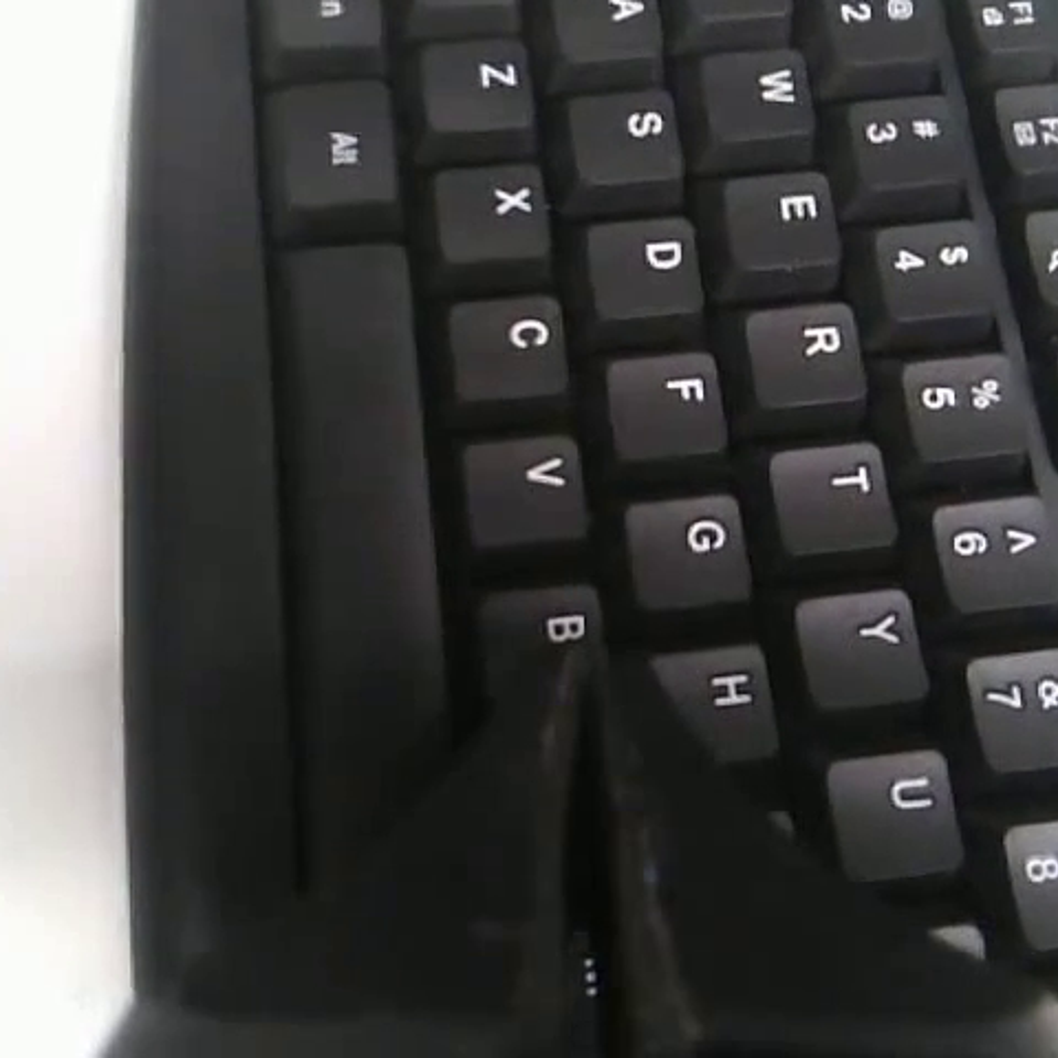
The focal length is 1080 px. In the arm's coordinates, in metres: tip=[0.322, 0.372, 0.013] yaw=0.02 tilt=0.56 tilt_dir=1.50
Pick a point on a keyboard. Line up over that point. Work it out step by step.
Keyboard: pixel (746, 342)
Going straight down, the gripper lands at: (581, 786)
Error right in the picture ≈ 0.021 m
Error up in the picture ≈ 0.056 m
Picture right, in the arm's axes = (cos(yaw), sin(yaw)) = (cos(0.02), sin(0.02)) = (1.000, 0.020)
Picture up, in the arm's axes = (-sin(yaw), cos(yaw)) = (-0.020, 1.000)
Move = error right · picture right + error up · picture up = 0.021 · (1.000, 0.020) + 0.056 · (-0.020, 1.000) = (0.020, 0.056) m
Target = tip + move = (0.322, 0.372) + (0.020, 0.056) = (0.342, 0.428) m
Distance to move = √(0.020² + 0.056²) = 0.059 m
Lined up before the move (within 0.02 m)? 0.059 ≥ 0.02, so no
